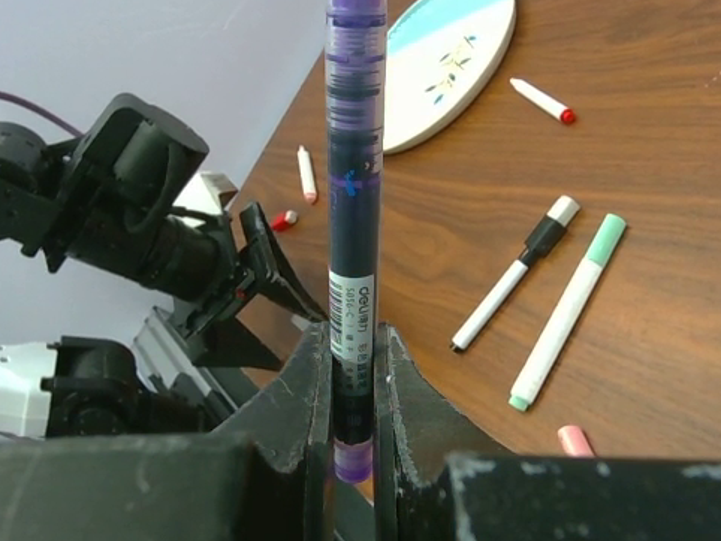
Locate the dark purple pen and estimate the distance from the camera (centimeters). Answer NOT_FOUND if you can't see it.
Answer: (x=355, y=124), 9.6 centimetres
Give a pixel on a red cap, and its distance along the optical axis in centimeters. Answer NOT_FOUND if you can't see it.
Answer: (x=283, y=218), 63.2 centimetres
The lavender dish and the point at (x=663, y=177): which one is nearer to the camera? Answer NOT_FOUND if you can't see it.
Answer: NOT_FOUND
